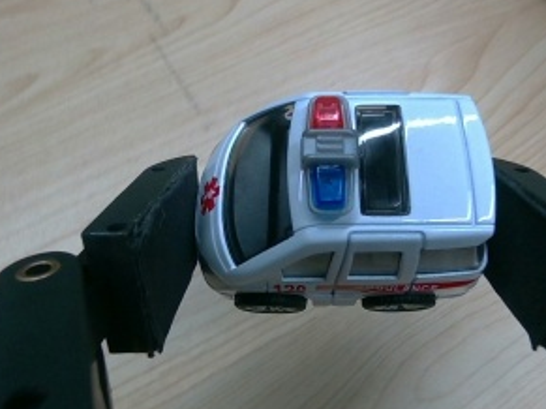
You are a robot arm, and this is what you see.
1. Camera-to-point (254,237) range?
90 mm.
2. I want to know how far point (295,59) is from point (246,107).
41 mm.
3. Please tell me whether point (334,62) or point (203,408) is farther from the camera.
Point (334,62).
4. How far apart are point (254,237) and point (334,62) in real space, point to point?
157 mm.
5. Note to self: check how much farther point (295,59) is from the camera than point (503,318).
62 mm.
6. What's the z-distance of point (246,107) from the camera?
208 mm.
